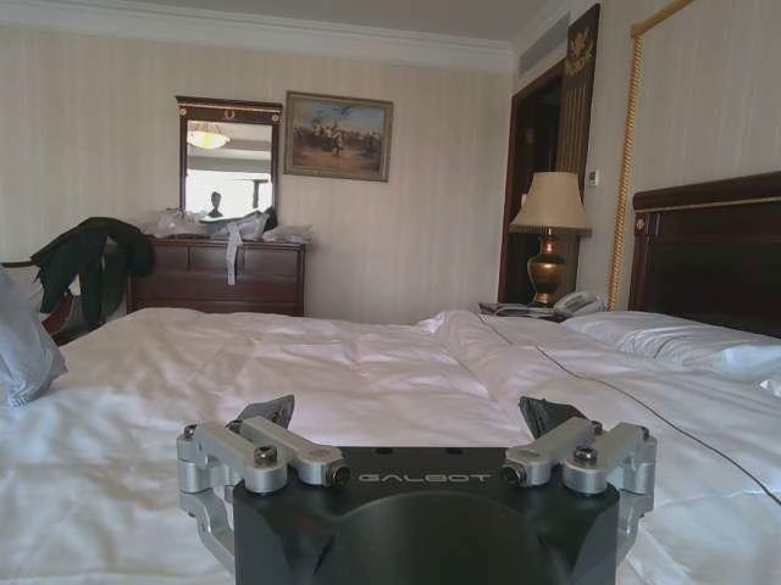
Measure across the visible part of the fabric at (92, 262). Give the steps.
Actual size ~ 71.0 cm
Edges: (45, 312), (129, 224)
Size in pixels = sqrt((129 - 45)**2 + (312 - 224)**2) = 122 px
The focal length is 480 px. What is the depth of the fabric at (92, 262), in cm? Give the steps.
Distance from the camera = focal length * actual size / size in pixels = 480 * 71.0 / 122 = 279.3 cm
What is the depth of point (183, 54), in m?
3.475
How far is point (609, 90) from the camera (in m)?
2.497
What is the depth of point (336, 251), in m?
3.789
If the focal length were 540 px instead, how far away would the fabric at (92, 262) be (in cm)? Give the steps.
Distance from the camera = focal length * actual size / size in pixels = 540 * 71.0 / 122 = 314.3 cm
